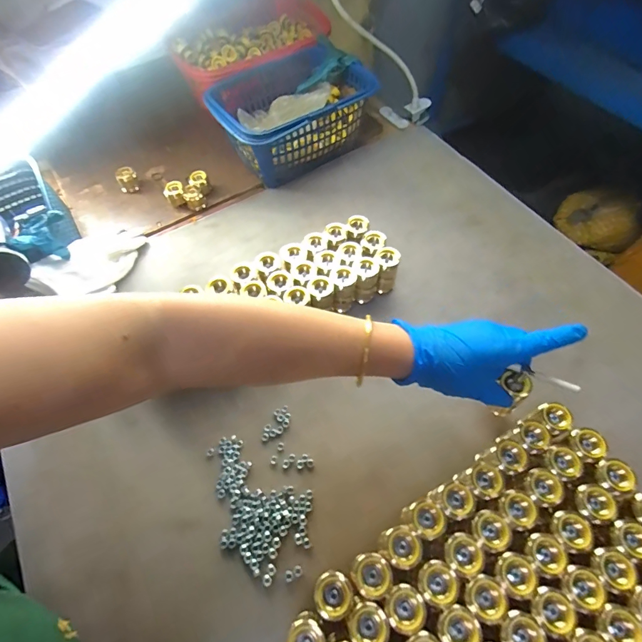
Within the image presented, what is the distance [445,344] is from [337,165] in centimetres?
44.1

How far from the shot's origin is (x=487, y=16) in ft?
3.12

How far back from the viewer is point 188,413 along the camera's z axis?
437 mm

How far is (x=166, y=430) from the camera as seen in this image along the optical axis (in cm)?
42.8

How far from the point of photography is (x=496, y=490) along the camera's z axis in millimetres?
344

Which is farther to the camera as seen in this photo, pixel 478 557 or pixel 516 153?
pixel 516 153

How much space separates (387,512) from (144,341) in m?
0.29

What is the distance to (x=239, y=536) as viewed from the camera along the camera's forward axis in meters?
0.37

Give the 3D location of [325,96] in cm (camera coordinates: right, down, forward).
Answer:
(0.6, -35.6, 60.4)

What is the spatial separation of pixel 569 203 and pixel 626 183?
0.503 ft

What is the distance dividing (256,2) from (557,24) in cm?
73.4

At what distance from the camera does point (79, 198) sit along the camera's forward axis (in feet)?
2.13

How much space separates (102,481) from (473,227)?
0.58 m

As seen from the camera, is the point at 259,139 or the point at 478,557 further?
the point at 259,139

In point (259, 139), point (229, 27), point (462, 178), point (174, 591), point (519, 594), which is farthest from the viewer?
point (229, 27)

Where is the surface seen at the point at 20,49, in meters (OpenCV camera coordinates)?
(-0.489, -0.443, 0.621)

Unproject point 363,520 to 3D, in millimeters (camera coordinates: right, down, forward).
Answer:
(43, 198, 378)

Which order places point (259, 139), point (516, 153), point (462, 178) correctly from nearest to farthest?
point (259, 139) < point (462, 178) < point (516, 153)

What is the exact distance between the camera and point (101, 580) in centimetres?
36.9

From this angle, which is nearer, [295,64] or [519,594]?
[519,594]

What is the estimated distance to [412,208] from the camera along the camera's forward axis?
0.60 m

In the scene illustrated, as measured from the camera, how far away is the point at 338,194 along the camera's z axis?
0.62 m

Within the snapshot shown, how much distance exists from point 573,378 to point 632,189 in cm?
108.1
